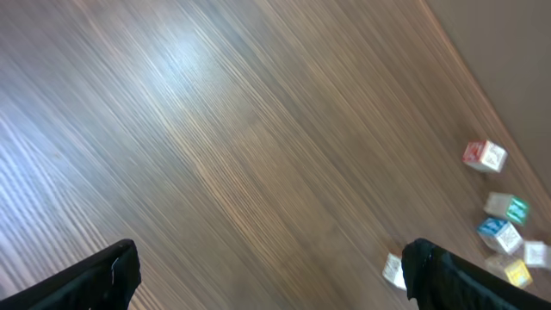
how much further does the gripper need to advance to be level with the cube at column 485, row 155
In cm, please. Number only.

24.8

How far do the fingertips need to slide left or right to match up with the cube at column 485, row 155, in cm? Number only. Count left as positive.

-26.7

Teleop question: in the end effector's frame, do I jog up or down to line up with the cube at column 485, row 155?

down

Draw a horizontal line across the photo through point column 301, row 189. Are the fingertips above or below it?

below

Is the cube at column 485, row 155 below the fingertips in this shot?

no

